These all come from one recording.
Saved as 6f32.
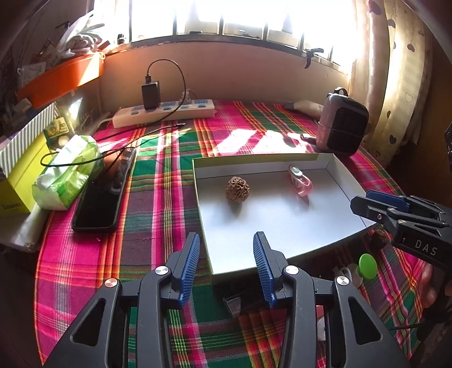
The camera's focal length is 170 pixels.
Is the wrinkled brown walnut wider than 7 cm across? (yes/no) No
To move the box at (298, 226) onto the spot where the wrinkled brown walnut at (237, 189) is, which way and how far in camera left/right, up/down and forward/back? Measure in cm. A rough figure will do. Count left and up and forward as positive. [8, 5, 0]
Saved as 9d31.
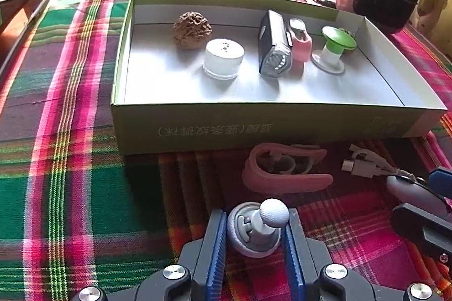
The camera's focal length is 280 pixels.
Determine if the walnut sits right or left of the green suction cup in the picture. left
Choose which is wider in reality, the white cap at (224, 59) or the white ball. white cap
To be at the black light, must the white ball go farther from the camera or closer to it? farther
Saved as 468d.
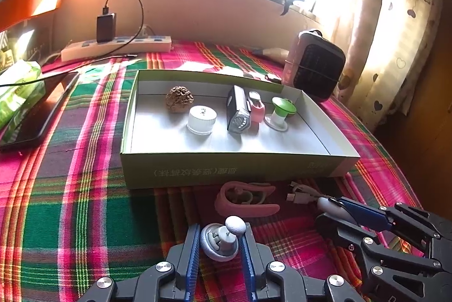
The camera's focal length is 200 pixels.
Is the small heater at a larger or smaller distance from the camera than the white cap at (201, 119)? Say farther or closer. farther
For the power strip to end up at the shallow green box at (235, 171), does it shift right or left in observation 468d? right
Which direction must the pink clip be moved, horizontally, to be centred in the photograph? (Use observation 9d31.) left
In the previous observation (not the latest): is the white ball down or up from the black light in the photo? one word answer down
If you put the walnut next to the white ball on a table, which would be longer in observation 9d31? walnut
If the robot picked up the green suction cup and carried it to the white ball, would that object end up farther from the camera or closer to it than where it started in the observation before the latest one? closer
